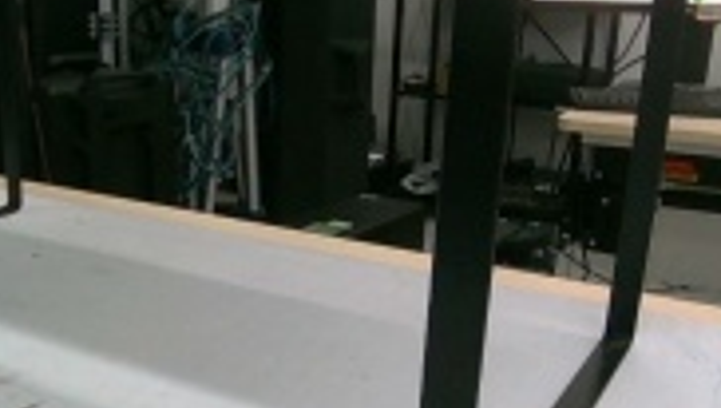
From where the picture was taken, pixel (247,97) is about 88 inches away.
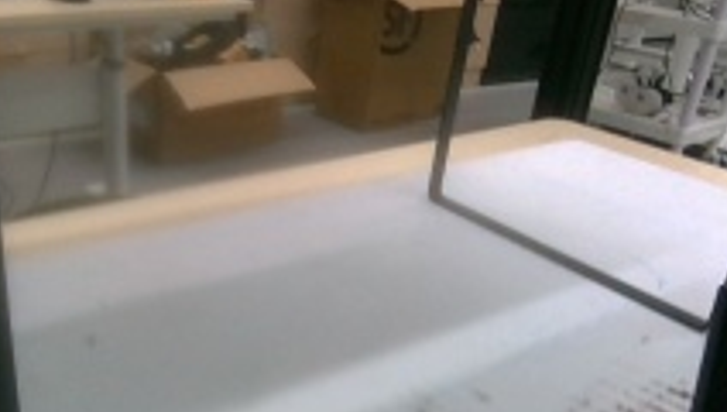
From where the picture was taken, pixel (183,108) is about 89 inches away.
